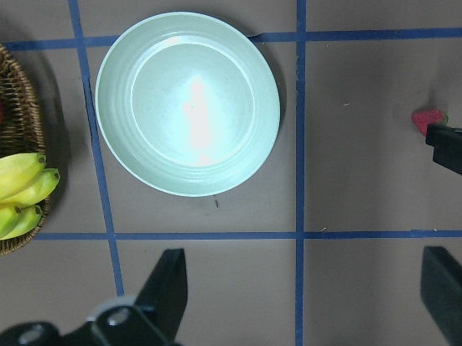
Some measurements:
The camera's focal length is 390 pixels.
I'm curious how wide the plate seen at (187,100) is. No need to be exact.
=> 19cm
